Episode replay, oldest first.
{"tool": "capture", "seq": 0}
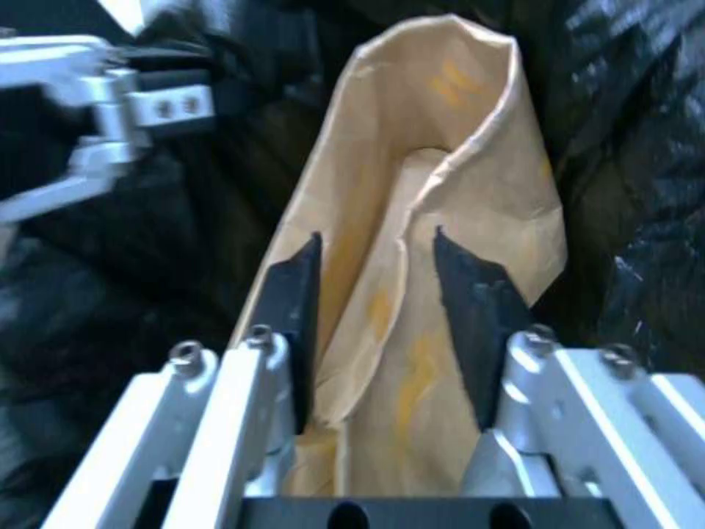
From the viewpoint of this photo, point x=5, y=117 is 113 millimetres away.
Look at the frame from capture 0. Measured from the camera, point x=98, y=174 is 130 millimetres away.
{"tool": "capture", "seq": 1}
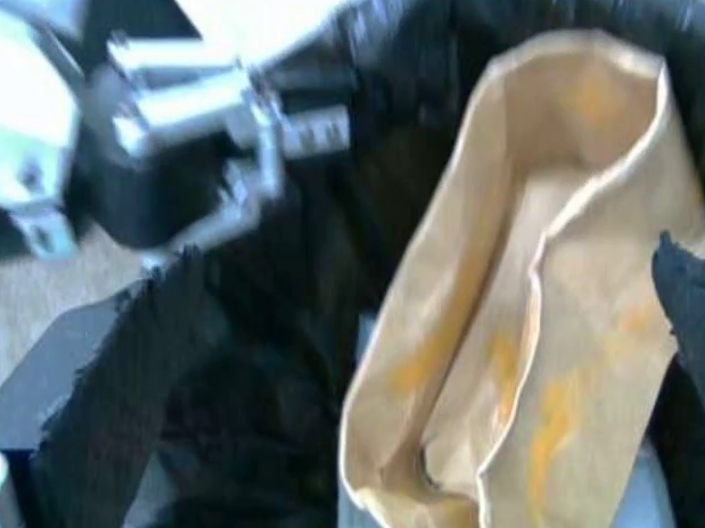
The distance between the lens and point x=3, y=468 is 69 millimetres.
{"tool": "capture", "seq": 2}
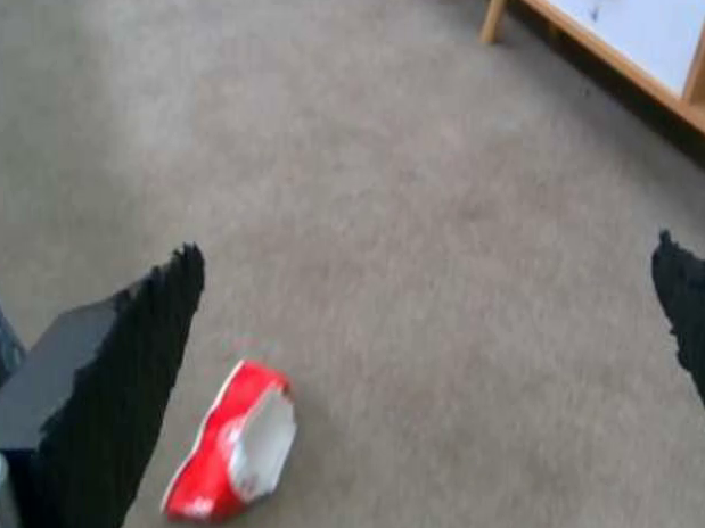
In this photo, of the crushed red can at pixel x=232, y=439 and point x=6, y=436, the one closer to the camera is point x=6, y=436.
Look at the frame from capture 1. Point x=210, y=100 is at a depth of 198 millimetres.
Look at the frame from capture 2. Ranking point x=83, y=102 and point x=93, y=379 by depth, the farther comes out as point x=83, y=102.
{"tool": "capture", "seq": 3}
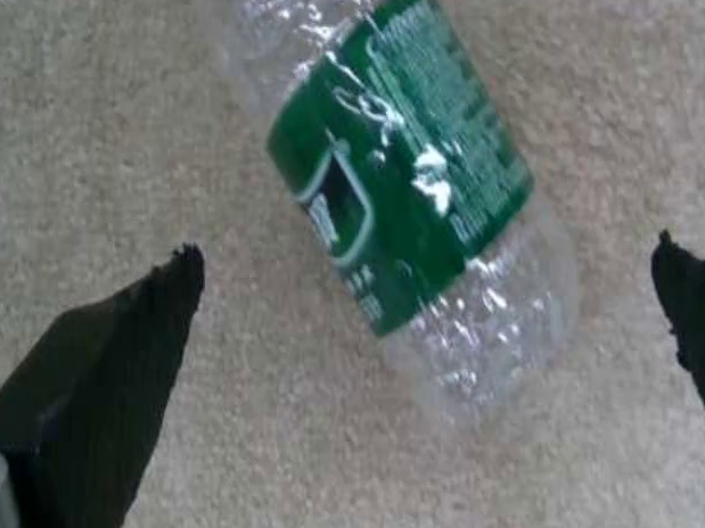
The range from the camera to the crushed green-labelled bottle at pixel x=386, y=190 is 148 millimetres.
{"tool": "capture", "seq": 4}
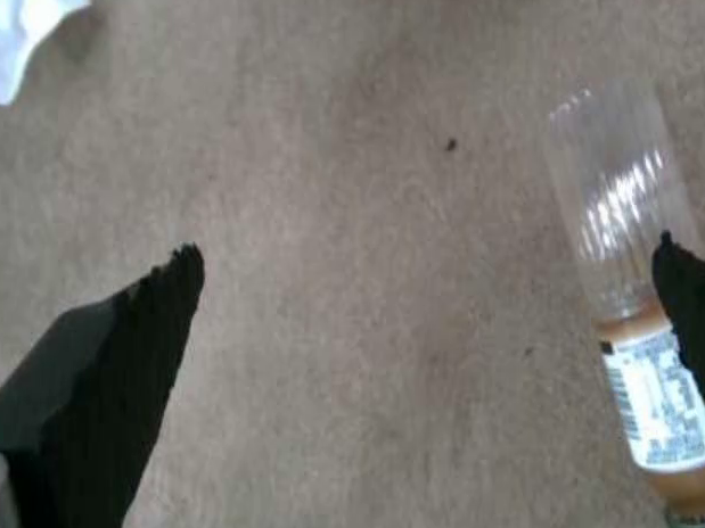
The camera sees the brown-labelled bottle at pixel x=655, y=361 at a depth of 229 millimetres.
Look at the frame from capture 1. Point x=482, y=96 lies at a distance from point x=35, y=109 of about 157 millimetres.
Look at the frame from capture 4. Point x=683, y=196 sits 249 millimetres from the camera.
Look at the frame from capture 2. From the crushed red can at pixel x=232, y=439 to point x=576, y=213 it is 641 millimetres.
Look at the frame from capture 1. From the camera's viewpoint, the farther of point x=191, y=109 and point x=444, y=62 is point x=444, y=62.
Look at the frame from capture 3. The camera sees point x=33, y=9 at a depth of 186 millimetres.
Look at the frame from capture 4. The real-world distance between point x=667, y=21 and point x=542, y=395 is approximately 156 millimetres.
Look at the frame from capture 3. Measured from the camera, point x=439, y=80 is 147 millimetres away.
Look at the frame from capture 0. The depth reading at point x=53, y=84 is 119 millimetres.
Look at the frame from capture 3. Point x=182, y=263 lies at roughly 117 millimetres from the camera.
